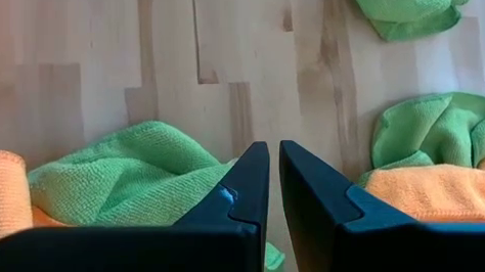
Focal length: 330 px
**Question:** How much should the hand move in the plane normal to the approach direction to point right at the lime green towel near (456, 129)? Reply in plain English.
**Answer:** The alignment correction needed for the lime green towel near (456, 129) in the gripper frame is 18.7 centimeters to the right and 7.9 centimeters down.

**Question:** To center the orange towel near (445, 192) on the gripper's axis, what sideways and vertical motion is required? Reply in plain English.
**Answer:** Approximately 14.2 centimeters to the right and 10.0 centimeters down.

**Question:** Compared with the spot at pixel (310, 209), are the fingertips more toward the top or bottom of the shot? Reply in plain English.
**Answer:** The fingertips are closer to the top edge than the spot at pixel (310, 209).

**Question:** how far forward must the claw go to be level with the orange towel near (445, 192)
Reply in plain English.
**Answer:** I'd say 12.0 centimeters.

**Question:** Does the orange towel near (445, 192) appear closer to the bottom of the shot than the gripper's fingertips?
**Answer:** Yes.

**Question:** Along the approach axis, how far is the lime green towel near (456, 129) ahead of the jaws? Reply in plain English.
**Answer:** Looks like 19.0 centimeters.

